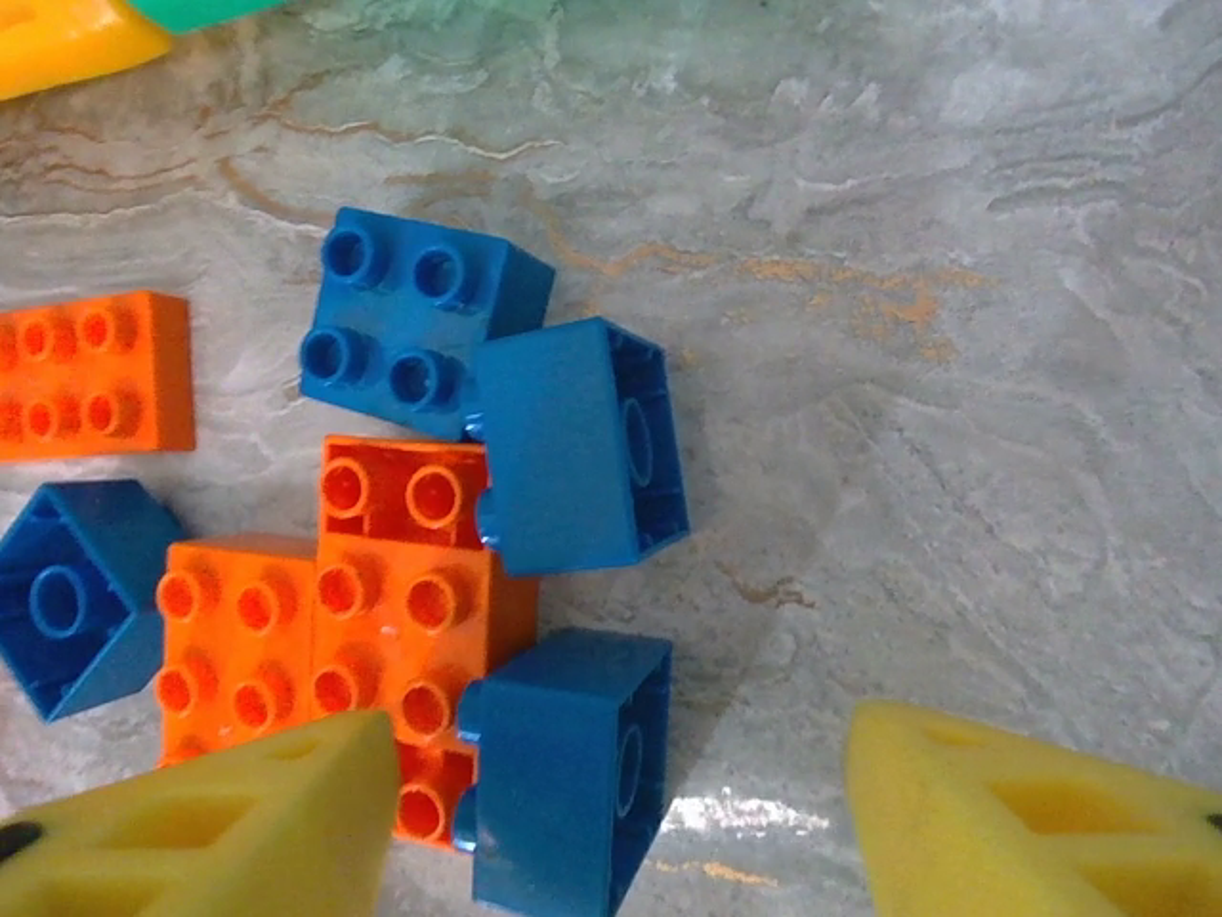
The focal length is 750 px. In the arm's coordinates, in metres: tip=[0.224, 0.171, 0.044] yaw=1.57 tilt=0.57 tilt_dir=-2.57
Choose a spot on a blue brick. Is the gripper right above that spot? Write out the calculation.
Blue brick: pixel (558, 822)
Spot straight below the gripper: (624, 739)
Offset right in the image: about -0.009 m
Offset up in the image: about -0.011 m
Image right, in the arm's axes = (cos(yaw), sin(yaw)) = (cos(1.57), sin(1.57)) = (0.001, 1.000)
Image up, in the arm's axes = (-sin(yaw), cos(yaw)) = (-1.000, 0.001)
Move = offset right * image right + offset up * image up = -0.009 * (0.001, 1.000) + (-0.011) * (-1.000, 0.001) = (0.011, -0.009) m
Target = tip + move = (0.224, 0.171) + (0.011, -0.009) = (0.235, 0.162) m
Distance to move = sqrt(0.011^2 + (-0.009)^2) = 0.014 m
Lined up (within 0.02 m)? 0.014 < 0.02, so yes
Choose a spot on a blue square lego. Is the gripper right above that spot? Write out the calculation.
Blue square lego: pixel (413, 295)
Spot straight below the gripper: (624, 739)
Offset right in the image: about -0.035 m
Offset up in the image: about 0.062 m
Image right, in the arm's axes = (cos(yaw), sin(yaw)) = (cos(1.57), sin(1.57)) = (0.001, 1.000)
Image up, in the arm's axes = (-sin(yaw), cos(yaw)) = (-1.000, 0.001)
Move = offset right * image right + offset up * image up = -0.035 * (0.001, 1.000) + 0.062 * (-1.000, 0.001) = (-0.062, -0.035) m
Target = tip + move = (0.224, 0.171) + (-0.062, -0.035) = (0.162, 0.136) m
Distance to move = sqrt((-0.062)^2 + (-0.035)^2) = 0.071 m
Lined up (within 0.02 m)? 0.071 >= 0.02, so no
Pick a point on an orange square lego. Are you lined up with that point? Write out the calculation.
Orange square lego: pixel (96, 371)
Spot straight below the gripper: (624, 739)
Offset right in the image: about -0.113 m
Offset up in the image: about 0.057 m
Image right, in the arm's axes = (cos(yaw), sin(yaw)) = (cos(1.57), sin(1.57)) = (0.001, 1.000)
Image up, in the arm's axes = (-sin(yaw), cos(yaw)) = (-1.000, 0.001)
Move = offset right * image right + offset up * image up = -0.113 * (0.001, 1.000) + 0.057 * (-1.000, 0.001) = (-0.057, -0.113) m
Target = tip + move = (0.224, 0.171) + (-0.057, -0.113) = (0.167, 0.058) m
Distance to move = sqrt((-0.057)^2 + (-0.113)^2) = 0.127 m
Lined up (within 0.02 m)? 0.127 >= 0.02, so no
